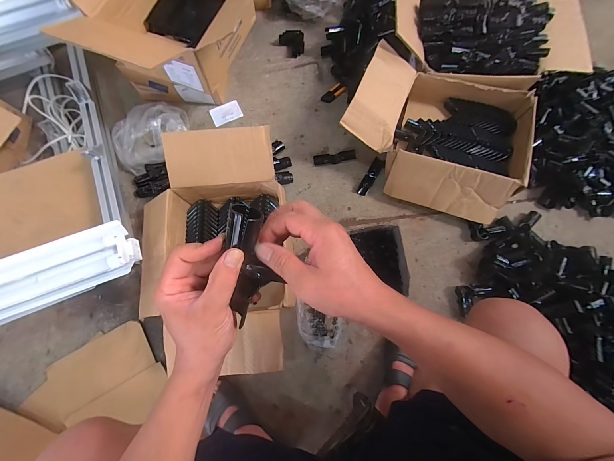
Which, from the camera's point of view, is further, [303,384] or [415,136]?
[415,136]

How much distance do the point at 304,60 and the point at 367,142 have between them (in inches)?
18.51

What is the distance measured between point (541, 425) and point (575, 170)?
867mm

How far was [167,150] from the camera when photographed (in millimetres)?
662

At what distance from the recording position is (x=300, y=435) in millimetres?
678

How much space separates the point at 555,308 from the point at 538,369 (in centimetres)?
50.4

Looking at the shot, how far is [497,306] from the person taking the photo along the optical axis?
1.169 feet

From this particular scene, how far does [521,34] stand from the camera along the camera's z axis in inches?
29.75

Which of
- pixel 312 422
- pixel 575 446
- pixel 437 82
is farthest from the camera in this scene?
pixel 437 82

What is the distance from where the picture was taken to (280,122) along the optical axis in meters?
0.88

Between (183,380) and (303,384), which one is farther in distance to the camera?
(303,384)

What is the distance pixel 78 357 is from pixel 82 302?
0.456 ft

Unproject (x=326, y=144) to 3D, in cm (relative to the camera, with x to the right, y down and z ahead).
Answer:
(6.2, -27.1, 85.5)

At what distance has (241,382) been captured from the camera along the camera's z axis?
685 millimetres

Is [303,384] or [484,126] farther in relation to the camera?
[484,126]

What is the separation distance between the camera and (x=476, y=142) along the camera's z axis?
30.57 inches

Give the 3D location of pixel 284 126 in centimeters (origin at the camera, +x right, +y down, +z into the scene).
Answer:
(-7.2, -33.7, 88.0)

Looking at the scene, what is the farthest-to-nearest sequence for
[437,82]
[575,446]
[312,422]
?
[437,82] → [312,422] → [575,446]

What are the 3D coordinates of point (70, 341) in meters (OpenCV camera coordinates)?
(-0.631, 0.296, 0.728)

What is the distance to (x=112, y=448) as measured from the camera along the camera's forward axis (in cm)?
30.8

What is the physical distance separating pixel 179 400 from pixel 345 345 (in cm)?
51.4

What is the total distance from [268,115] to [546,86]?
91.1 cm

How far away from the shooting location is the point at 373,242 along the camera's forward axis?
29.36 inches
